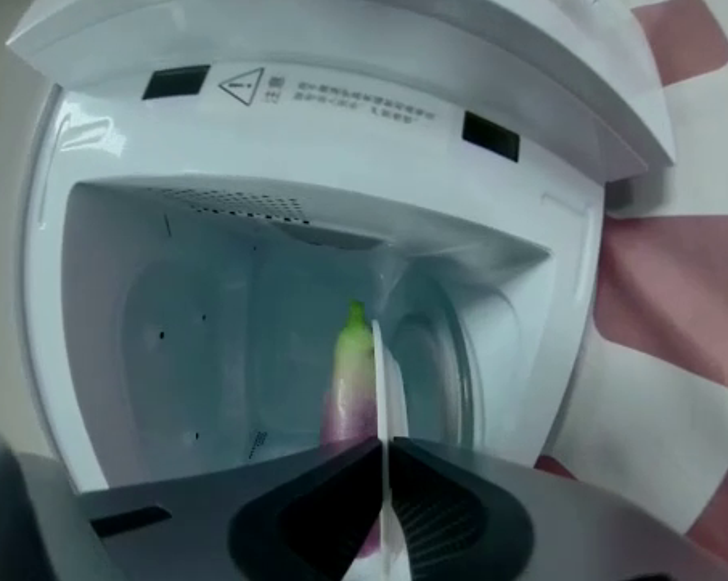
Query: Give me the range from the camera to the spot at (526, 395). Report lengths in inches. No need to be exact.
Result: 3 in
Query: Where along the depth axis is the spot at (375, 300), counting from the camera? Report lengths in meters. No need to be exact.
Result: 0.33 m
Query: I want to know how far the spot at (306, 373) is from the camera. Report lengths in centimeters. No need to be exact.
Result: 33 cm
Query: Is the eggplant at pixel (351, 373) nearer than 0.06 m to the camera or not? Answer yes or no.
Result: no
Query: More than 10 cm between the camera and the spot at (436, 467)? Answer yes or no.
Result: no
